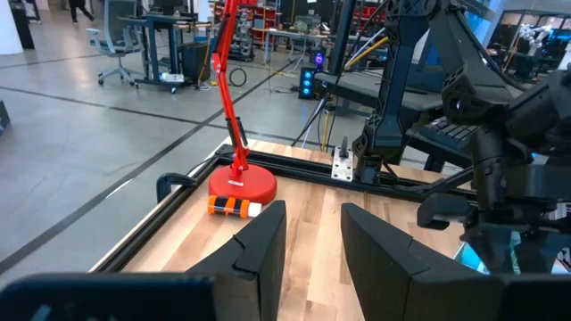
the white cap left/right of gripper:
left
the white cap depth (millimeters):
543
